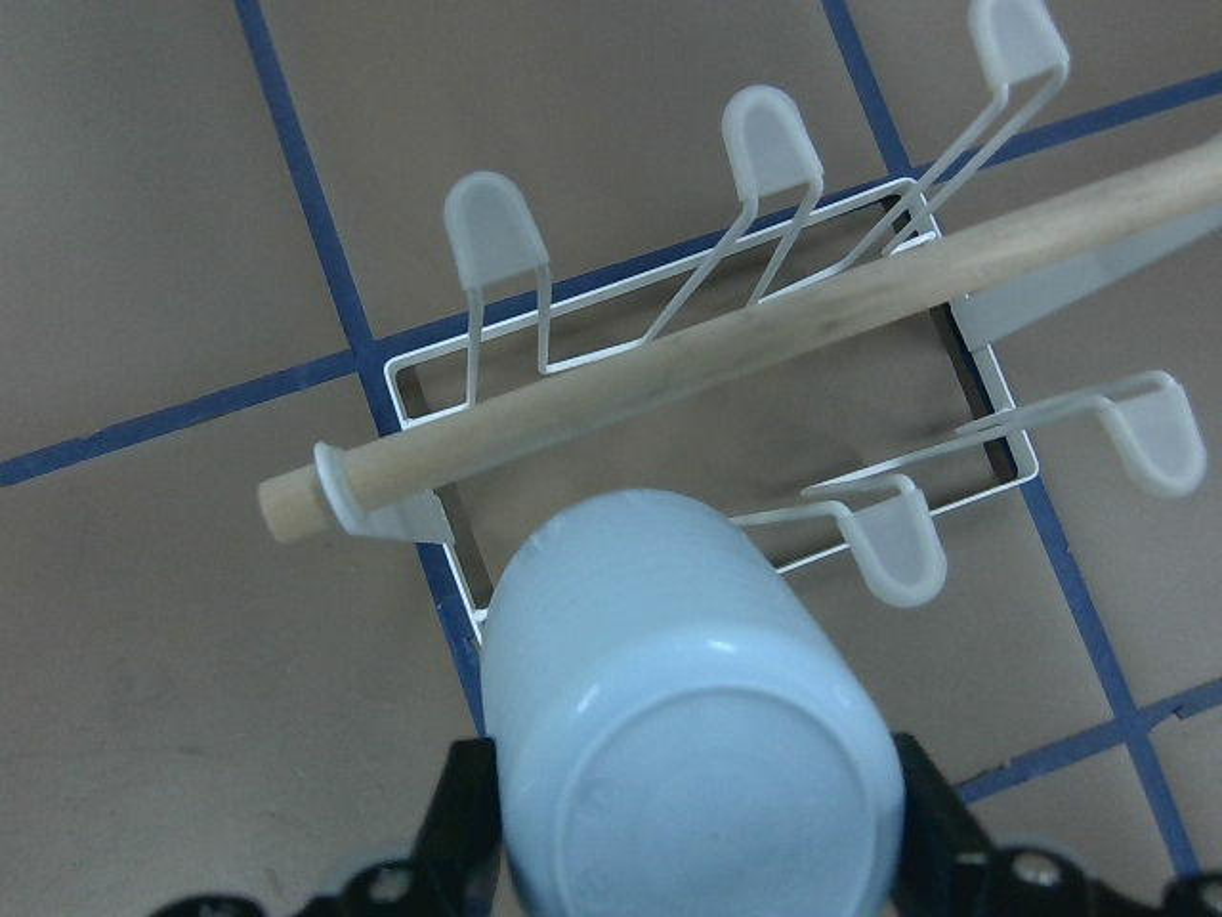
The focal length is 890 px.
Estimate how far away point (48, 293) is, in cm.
35.0
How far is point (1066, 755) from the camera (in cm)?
34.6
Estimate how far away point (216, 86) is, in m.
0.362
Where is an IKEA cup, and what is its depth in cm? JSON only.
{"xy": [688, 725], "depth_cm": 12.9}
